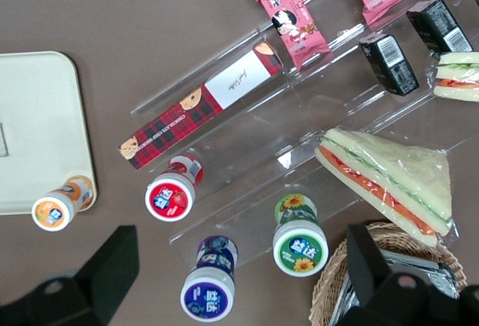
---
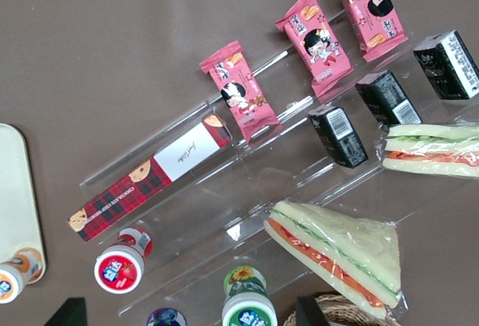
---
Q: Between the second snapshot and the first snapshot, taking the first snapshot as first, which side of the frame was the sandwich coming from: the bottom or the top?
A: the top
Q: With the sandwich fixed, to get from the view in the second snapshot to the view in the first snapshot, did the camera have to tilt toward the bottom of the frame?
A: yes
